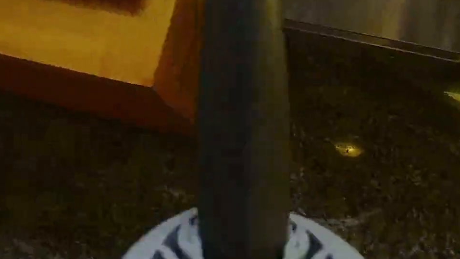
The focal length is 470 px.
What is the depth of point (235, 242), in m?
0.096
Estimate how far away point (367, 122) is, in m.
0.563
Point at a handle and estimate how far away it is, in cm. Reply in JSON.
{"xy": [244, 105], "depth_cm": 9.9}
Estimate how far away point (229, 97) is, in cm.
10.0
